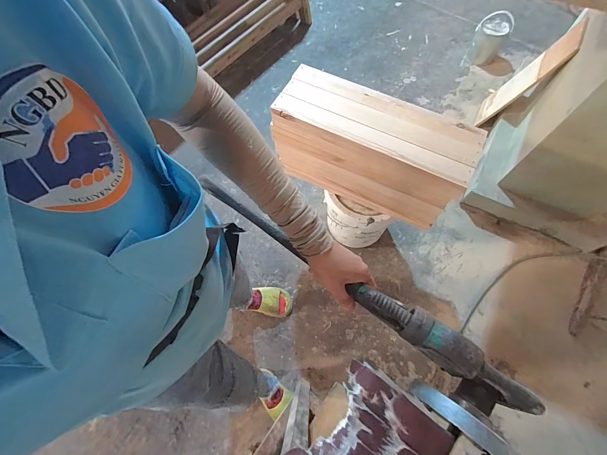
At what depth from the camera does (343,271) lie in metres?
0.370

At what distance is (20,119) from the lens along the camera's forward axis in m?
0.122

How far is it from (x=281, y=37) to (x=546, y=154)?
167.5 centimetres

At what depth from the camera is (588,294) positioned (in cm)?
120.6

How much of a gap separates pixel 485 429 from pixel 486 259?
1.200 meters

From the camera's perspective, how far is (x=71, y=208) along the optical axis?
151mm

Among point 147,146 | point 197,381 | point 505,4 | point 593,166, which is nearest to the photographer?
point 147,146

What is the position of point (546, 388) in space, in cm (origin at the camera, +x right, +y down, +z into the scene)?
(90.3, 59.5, 108.8)

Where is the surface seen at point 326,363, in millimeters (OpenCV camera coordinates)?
(91, 540, 1167)

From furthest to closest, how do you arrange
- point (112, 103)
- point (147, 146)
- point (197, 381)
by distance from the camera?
1. point (197, 381)
2. point (147, 146)
3. point (112, 103)

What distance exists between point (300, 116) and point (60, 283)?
0.714 meters

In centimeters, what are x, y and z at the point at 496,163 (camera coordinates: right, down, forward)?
(94.0, -31.0, 141.6)

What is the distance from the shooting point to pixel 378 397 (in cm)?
31.1

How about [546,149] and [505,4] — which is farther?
[505,4]

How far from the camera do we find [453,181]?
0.688 meters

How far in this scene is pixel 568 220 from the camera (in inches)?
46.76

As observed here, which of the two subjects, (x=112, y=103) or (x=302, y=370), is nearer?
(x=112, y=103)

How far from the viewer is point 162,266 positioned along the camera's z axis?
0.215 metres

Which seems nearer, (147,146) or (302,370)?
(147,146)

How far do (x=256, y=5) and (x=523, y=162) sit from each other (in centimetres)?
181.0

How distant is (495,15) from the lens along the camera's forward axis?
5.353 ft

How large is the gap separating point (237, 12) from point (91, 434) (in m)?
2.372

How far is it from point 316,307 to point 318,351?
0.173 metres
